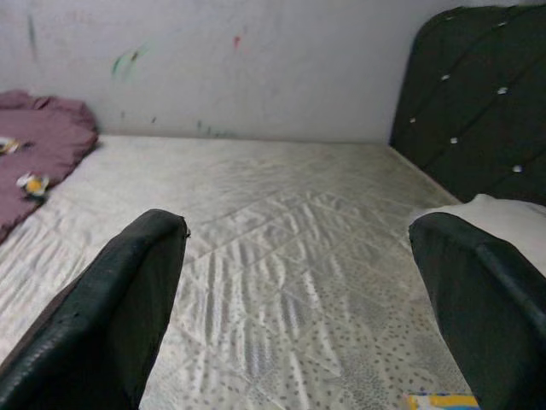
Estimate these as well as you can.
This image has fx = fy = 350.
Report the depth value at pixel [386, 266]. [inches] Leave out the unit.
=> 31.2
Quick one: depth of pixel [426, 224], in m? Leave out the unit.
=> 0.099
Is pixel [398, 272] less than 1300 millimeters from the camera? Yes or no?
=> Yes
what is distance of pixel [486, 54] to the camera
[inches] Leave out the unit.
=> 39.7
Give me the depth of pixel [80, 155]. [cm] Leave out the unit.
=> 117.2
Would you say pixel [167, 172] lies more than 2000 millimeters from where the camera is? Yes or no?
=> No
